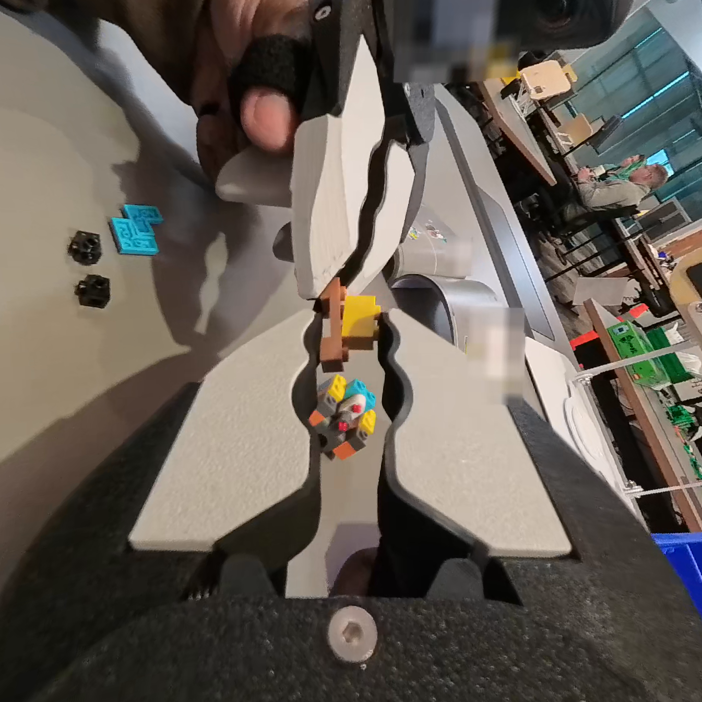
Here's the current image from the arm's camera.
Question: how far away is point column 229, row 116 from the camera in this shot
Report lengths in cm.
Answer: Roughly 19.2 centimetres

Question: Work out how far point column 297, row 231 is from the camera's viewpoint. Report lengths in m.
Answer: Roughly 0.133 metres

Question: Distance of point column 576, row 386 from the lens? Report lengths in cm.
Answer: Roughly 54.2 centimetres

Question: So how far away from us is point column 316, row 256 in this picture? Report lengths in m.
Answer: Roughly 0.132 metres

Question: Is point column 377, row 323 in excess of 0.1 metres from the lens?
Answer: Yes

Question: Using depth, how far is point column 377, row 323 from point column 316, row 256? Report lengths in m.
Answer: Roughly 0.029 metres

